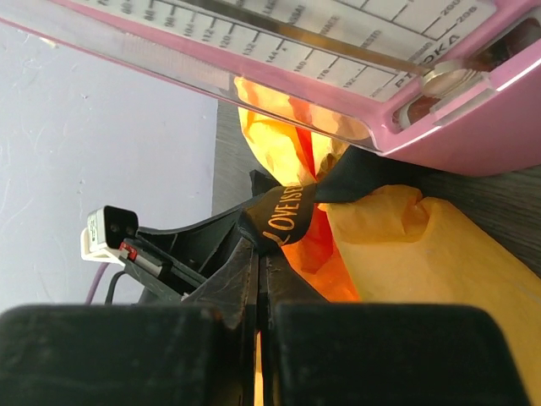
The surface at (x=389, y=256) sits 5.3 in from the camera.
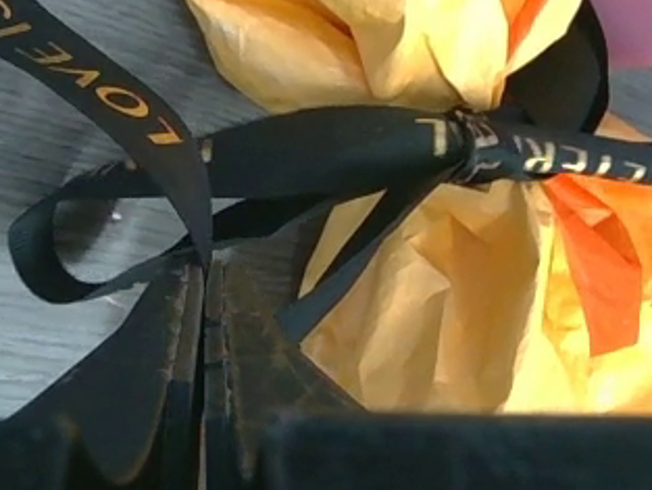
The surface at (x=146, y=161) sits 5.8 in from the camera.
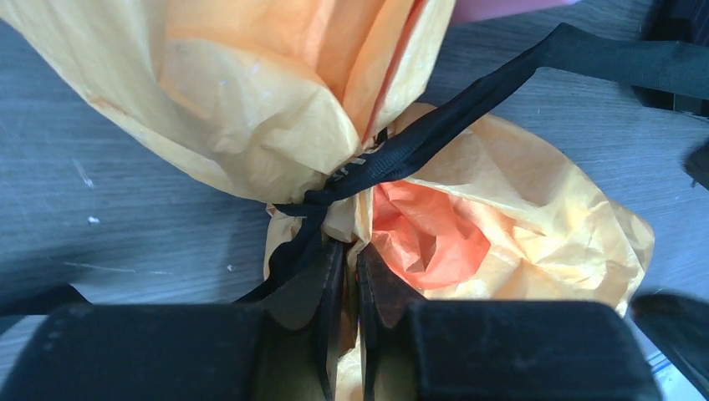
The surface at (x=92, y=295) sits 5.5 in from the camera.
